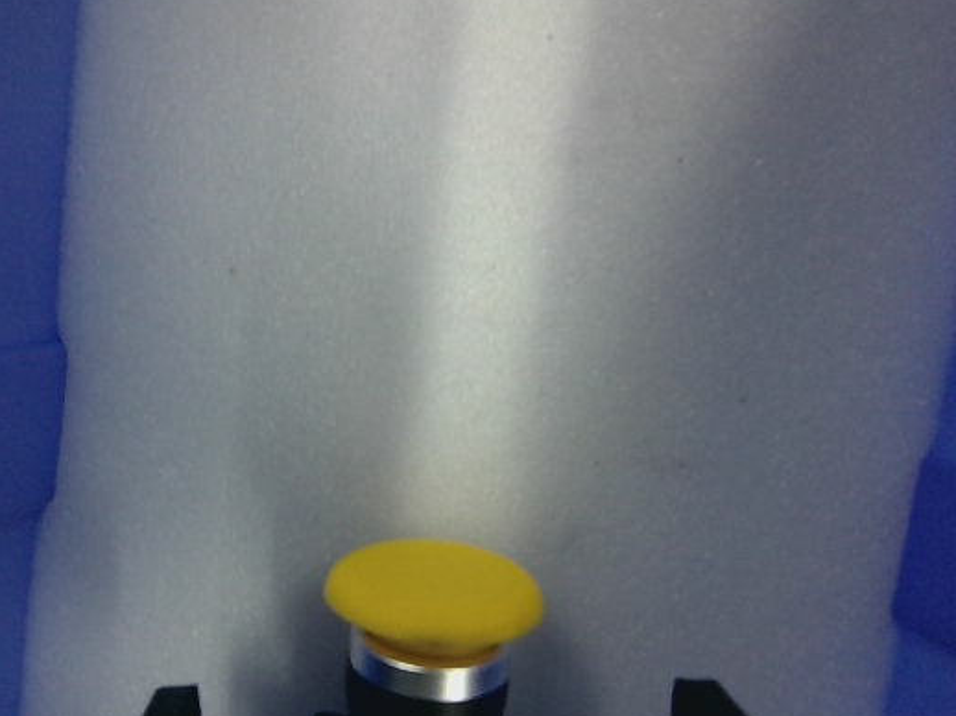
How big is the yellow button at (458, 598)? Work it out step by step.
Actual size ≈ 4.3 cm
Endpoints: (325, 598), (541, 598)
Size in pixels = 541 − 325 = 216 px
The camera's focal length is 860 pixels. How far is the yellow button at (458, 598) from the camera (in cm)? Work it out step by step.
Distance from the camera = focal length × actual size / size in pixels = 860 × 4.3 / 216 = 17.1 cm
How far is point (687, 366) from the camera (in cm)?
16.8
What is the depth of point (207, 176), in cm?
16.9
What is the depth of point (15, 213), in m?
0.150
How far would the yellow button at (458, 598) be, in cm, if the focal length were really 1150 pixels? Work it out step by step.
Distance from the camera = focal length × actual size / size in pixels = 1150 × 4.3 / 216 = 22.9 cm
